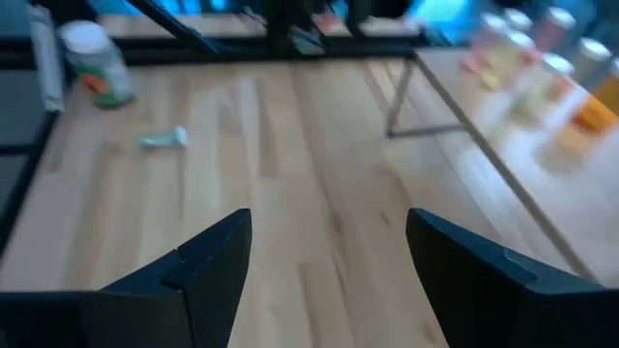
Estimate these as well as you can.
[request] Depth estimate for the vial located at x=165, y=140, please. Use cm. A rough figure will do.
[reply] 46 cm.
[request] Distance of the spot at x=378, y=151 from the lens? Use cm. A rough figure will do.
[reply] 49 cm.
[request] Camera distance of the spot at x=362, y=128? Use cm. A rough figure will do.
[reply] 52 cm.
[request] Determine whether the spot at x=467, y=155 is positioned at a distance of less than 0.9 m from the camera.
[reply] Yep.
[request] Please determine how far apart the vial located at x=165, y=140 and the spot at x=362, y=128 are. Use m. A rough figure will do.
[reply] 0.31 m.
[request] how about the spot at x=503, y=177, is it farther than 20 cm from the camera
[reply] Yep.
